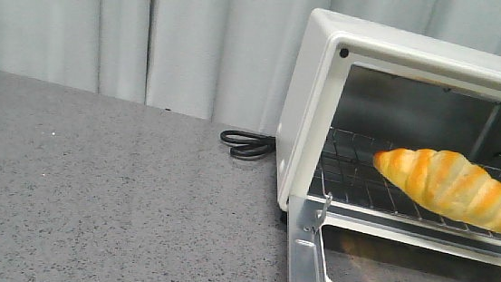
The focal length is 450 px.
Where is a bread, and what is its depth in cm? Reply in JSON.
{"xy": [440, 180], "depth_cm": 40.8}
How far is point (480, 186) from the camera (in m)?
0.406
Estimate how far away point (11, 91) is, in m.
0.618
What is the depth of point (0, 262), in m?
0.340
